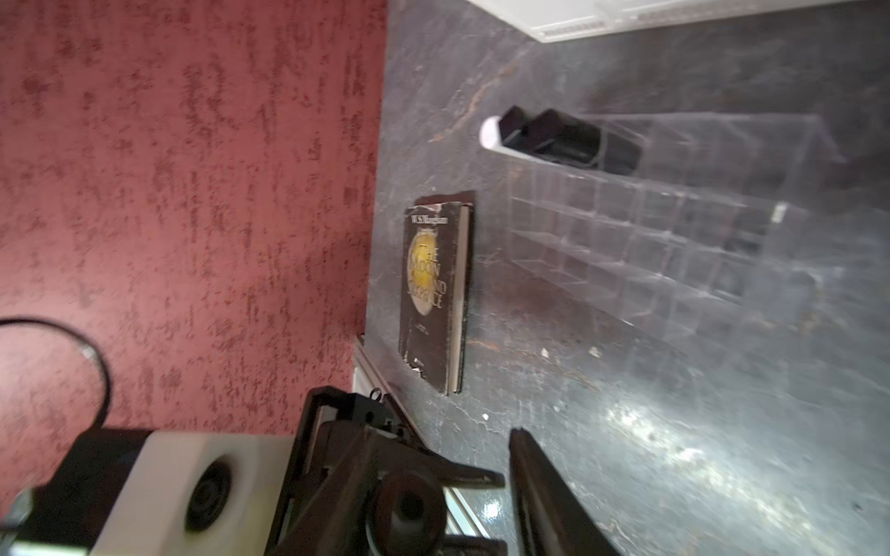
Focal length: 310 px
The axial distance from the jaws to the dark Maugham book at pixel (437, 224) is 12 in.
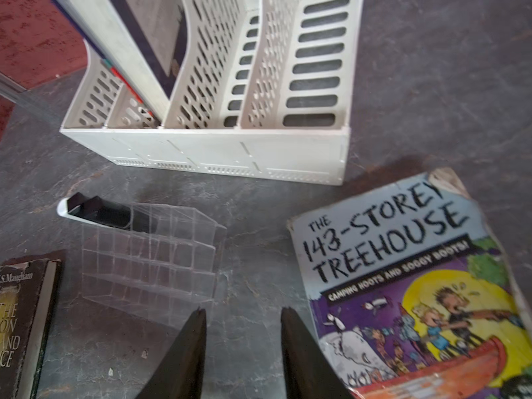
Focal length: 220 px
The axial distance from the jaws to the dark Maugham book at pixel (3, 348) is 4 in.
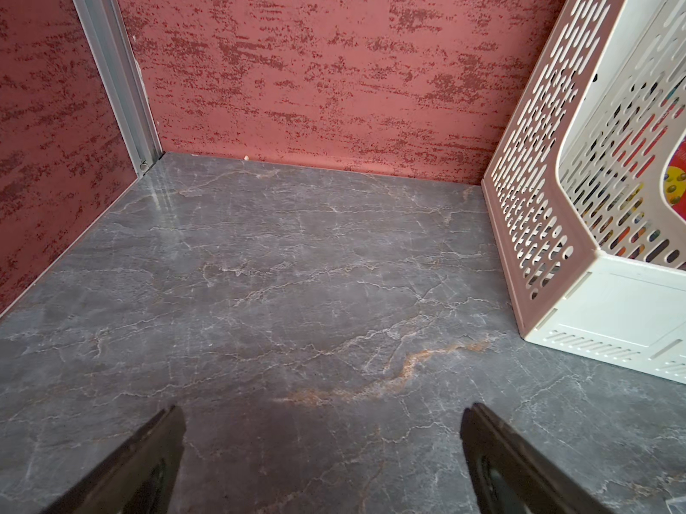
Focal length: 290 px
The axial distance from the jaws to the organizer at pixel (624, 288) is 4 in.
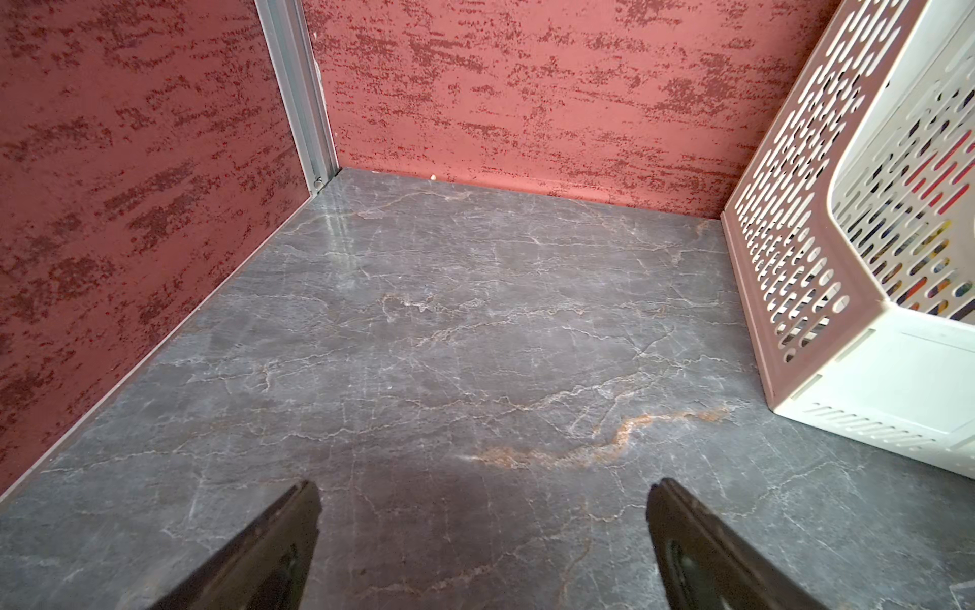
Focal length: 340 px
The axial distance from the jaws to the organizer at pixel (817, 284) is 5 in.
